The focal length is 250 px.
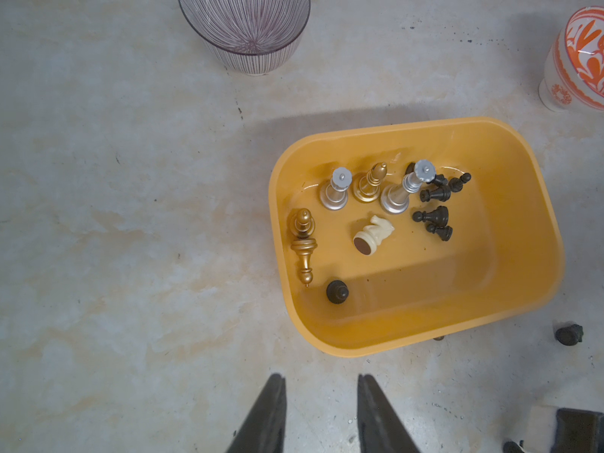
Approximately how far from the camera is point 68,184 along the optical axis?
242 millimetres

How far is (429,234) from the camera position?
0.864 feet

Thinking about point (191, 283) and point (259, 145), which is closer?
point (191, 283)

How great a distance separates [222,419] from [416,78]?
15.43 inches

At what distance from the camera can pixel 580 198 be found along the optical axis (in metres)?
0.295

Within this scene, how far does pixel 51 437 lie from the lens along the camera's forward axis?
0.200m

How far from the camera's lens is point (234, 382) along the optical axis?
220 millimetres

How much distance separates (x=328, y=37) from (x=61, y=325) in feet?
1.240

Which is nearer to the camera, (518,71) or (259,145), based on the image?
(259,145)

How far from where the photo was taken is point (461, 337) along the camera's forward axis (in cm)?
24.6

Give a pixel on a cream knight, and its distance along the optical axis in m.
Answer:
(372,233), 0.242 m

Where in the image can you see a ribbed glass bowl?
(245, 35)

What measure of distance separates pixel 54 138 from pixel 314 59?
0.888 ft

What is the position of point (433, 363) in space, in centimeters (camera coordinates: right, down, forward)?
(12.9, 12.6, 23.9)

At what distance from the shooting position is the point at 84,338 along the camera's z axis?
217mm

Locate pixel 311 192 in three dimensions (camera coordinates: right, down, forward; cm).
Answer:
(1.0, -3.2, 26.1)

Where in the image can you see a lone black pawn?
(337, 291)

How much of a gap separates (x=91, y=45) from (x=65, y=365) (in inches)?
11.20

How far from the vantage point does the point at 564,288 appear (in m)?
0.269
